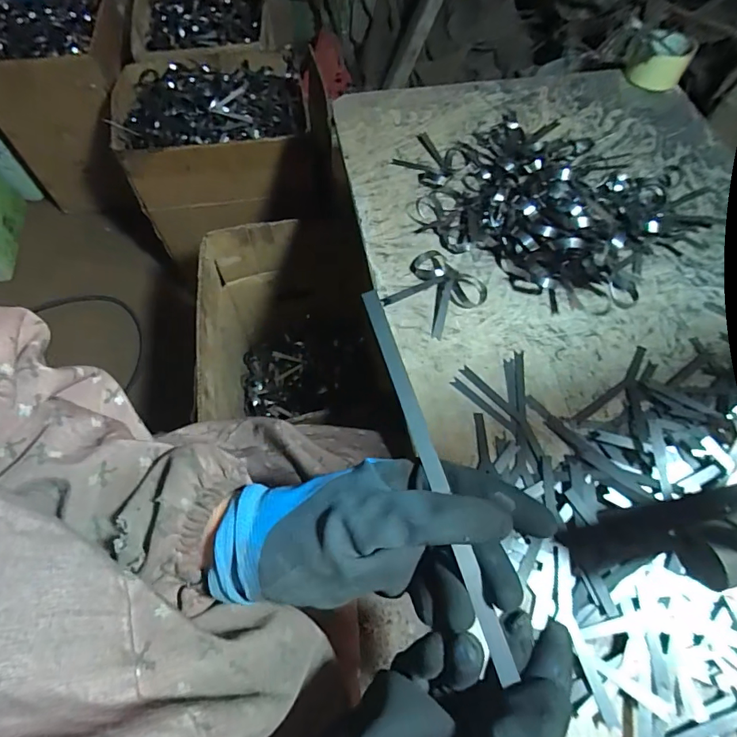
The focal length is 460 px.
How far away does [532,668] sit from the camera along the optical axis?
227 millimetres

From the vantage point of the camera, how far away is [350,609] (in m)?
0.367

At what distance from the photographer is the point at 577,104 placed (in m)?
0.691

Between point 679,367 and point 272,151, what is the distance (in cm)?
77.4

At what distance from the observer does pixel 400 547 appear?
22.9 centimetres

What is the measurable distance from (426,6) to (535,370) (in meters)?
1.284

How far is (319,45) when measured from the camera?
58.85 inches

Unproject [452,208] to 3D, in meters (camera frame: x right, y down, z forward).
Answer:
(0.105, -0.200, 0.572)

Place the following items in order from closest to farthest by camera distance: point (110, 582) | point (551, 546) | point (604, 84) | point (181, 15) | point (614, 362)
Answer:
point (110, 582)
point (551, 546)
point (614, 362)
point (604, 84)
point (181, 15)

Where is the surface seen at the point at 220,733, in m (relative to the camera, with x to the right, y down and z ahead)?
(-0.062, 0.154, 0.193)

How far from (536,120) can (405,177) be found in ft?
0.779

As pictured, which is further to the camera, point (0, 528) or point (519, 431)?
point (519, 431)

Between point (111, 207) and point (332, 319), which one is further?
point (111, 207)

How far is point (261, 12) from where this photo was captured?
3.453ft

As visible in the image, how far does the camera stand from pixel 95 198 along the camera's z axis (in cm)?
126.6

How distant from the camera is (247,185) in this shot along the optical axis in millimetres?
940

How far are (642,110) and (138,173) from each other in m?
0.882

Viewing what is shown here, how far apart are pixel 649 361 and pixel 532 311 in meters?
0.133

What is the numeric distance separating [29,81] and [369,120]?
0.918 m

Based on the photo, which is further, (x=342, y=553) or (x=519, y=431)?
(x=519, y=431)

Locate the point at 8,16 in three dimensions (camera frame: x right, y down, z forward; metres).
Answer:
(-0.829, -0.810, 1.054)

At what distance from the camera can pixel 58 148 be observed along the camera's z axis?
1166 mm

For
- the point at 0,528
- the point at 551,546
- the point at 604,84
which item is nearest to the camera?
the point at 0,528
